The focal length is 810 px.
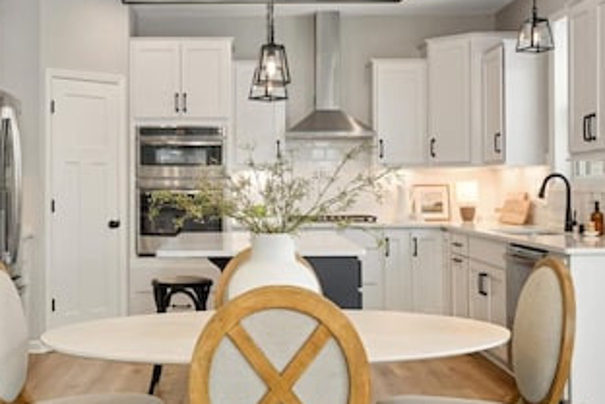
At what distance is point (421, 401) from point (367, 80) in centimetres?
486

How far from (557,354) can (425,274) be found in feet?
13.7

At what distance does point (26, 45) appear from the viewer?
5.75 m

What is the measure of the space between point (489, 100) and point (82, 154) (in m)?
3.14

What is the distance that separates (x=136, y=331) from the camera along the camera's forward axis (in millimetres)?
2578

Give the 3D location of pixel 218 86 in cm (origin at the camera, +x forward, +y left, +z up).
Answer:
(651, 69, 94)

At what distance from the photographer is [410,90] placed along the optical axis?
696 cm

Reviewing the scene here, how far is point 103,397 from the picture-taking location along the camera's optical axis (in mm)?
2660

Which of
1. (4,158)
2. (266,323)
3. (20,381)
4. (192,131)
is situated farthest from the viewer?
(192,131)

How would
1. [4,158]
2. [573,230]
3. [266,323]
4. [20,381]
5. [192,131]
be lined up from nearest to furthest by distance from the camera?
[266,323] → [20,381] → [4,158] → [573,230] → [192,131]

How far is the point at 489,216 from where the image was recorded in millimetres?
7131

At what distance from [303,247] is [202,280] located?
3.60 feet

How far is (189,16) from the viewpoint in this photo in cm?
698

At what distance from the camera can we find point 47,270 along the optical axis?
5.83 m

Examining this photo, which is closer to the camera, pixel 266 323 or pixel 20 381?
pixel 266 323

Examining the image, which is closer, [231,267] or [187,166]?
[231,267]

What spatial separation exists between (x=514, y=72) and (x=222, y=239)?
8.45 ft

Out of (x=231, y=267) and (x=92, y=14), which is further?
(x=92, y=14)

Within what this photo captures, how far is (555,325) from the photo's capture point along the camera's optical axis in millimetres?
2449

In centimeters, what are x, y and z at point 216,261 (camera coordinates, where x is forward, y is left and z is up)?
(477, 51, -35)

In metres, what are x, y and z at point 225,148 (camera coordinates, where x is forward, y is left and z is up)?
(6.51, 0.62, 0.43)

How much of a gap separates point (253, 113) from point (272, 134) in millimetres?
246

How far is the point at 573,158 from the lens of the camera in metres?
4.92
